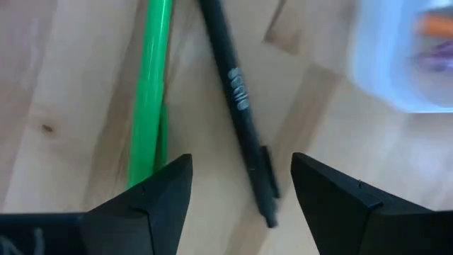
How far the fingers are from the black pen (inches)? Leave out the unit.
0.3
